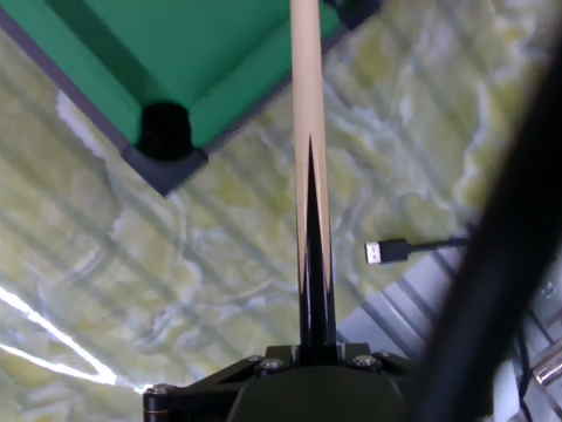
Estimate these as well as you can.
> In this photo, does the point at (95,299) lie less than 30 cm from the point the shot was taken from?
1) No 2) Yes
1
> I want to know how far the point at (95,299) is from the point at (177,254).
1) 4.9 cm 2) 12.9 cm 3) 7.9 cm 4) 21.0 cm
3
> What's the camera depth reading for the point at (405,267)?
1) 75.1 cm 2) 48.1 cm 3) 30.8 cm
2
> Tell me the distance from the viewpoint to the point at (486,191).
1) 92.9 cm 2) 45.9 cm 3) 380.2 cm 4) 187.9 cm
2
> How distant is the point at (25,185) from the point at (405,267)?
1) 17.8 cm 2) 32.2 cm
2
